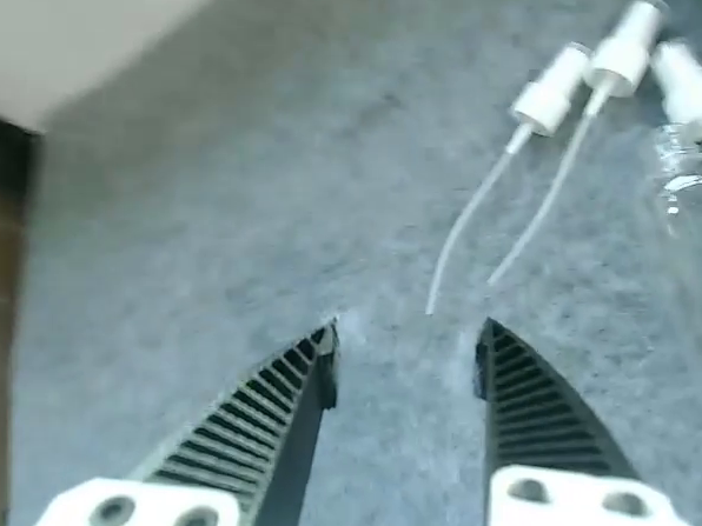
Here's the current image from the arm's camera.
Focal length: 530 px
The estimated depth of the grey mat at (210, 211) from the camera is 359 mm.
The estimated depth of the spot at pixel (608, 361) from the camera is 224 mm.
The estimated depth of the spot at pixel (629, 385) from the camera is 219 mm.
